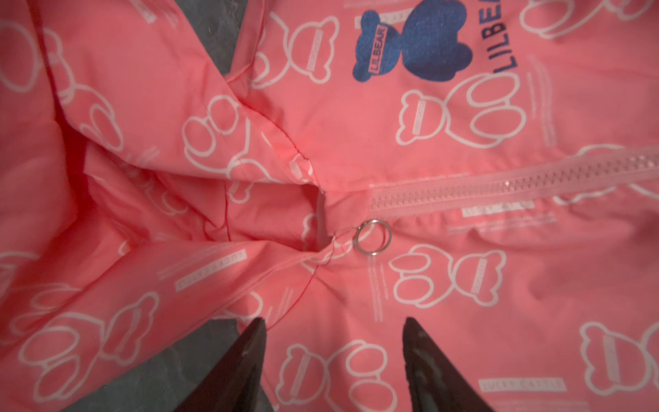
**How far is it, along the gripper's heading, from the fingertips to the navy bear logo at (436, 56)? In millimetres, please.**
Roughly 89 mm

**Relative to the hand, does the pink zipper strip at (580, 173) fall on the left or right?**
Right

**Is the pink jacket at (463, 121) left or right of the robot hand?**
Right

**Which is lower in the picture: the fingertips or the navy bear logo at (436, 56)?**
The fingertips

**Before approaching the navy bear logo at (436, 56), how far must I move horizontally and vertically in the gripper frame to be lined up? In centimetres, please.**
Right 5.9 cm and up 9.7 cm

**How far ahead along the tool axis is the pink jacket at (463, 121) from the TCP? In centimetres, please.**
Roughly 7.2 cm

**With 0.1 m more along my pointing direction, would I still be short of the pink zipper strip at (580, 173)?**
No

